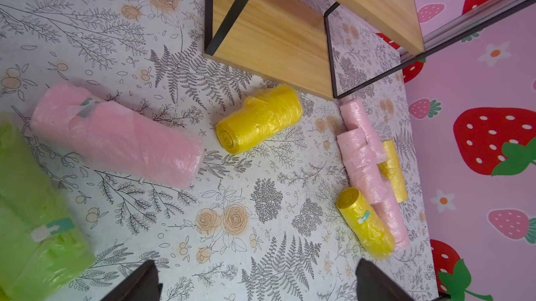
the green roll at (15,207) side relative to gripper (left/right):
left
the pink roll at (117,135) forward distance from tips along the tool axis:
11.9 cm
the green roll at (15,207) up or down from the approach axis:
down
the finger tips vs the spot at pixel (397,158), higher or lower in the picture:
lower
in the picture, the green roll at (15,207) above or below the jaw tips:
above
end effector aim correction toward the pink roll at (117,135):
13.4 cm left; 0.9 cm up
